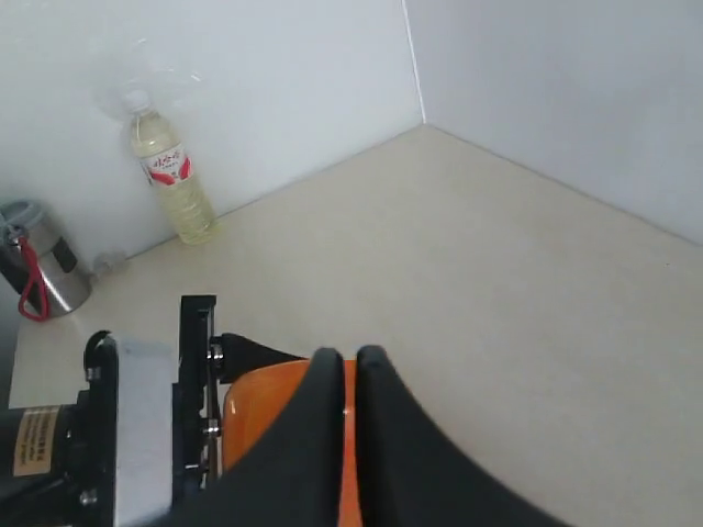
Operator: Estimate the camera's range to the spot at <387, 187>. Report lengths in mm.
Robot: Looks like 859 millimetres.
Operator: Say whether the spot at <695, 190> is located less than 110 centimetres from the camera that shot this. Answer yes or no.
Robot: yes
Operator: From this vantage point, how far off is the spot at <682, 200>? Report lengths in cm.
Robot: It's 55.7 centimetres away.
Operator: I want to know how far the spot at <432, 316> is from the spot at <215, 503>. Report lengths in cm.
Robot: It's about 53.5 centimetres.
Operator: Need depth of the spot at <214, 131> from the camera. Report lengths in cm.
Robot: It's roughly 80.5 centimetres from the lens.
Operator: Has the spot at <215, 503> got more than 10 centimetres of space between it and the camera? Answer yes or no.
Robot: no
